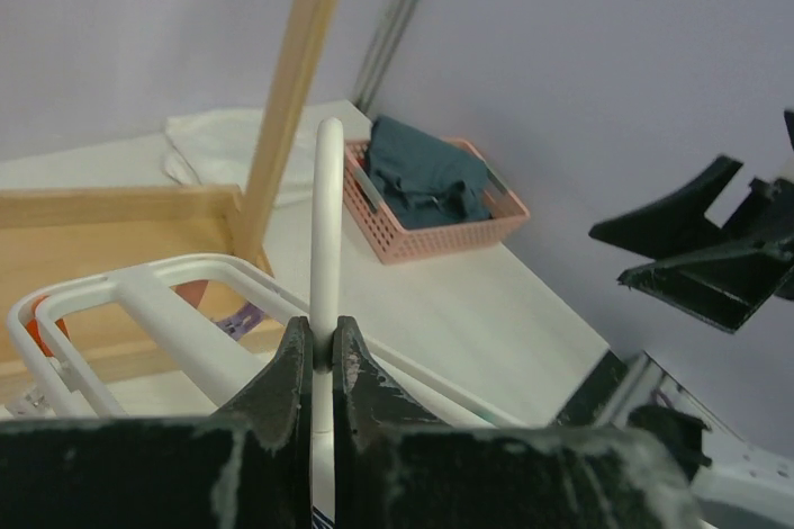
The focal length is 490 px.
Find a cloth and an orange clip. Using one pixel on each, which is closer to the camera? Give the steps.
Cloth: pixel (427, 175), depth ≈ 80.0 cm
Orange clip: pixel (30, 323), depth ≈ 24.3 cm
Compare the depths: 24.3 < 80.0
Answer: orange clip
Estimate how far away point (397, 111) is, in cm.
103.2
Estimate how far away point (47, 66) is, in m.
0.59
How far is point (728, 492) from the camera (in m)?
0.49
